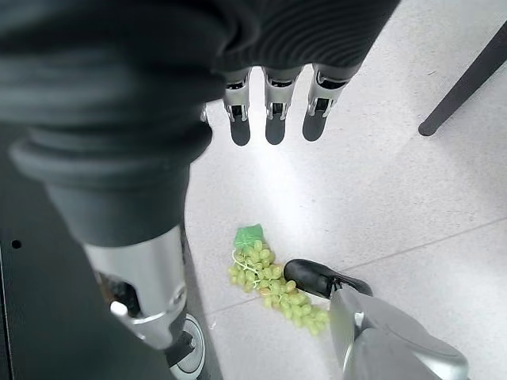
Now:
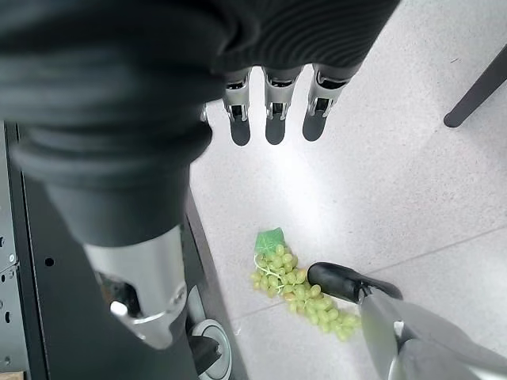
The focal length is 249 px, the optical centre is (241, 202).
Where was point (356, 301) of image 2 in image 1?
[328, 296]
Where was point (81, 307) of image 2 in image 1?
[50, 291]
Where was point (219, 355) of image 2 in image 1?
[192, 348]
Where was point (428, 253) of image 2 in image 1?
[398, 253]
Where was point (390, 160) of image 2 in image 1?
[367, 163]
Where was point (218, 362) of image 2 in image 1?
[190, 355]
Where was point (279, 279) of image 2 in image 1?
[256, 274]
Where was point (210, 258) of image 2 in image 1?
[189, 252]
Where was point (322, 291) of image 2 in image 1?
[297, 287]
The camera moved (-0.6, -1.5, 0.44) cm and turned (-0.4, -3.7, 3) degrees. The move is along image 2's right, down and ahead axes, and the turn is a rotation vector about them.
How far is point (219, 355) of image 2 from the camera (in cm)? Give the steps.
Same point in image 1: (192, 348)
Lens distortion: small
With the camera's turn undone = (192, 348) rotated by (0.4, 3.7, -3) degrees = (216, 346)
Disparity in y = 346 − 355 = -9 px, too small to triangulate
Estimated depth ≈ 53.1 cm
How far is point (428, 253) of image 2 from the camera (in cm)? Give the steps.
Same point in image 1: (398, 253)
Lens distortion: small
With the camera's turn undone = (398, 253) rotated by (0.4, 3.7, -3) degrees = (424, 244)
Disparity in y = 244 − 253 = -9 px, too small to triangulate
Estimated depth ≈ 48.8 cm
